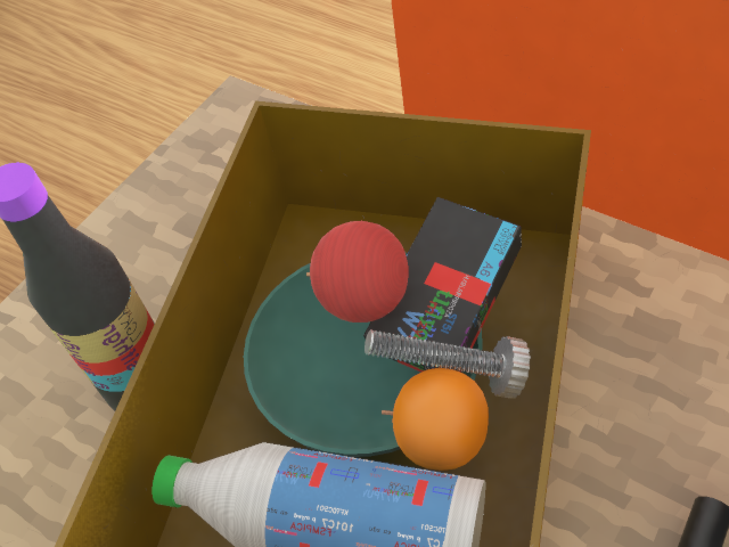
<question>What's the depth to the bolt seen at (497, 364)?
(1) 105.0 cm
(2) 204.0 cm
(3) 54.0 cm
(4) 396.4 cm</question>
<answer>3</answer>
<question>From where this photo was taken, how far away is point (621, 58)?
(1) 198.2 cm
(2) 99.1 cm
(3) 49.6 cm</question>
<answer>2</answer>
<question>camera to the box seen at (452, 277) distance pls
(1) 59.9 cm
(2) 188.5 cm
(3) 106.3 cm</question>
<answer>1</answer>
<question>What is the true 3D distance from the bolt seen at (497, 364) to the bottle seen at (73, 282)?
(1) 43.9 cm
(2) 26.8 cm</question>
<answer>2</answer>
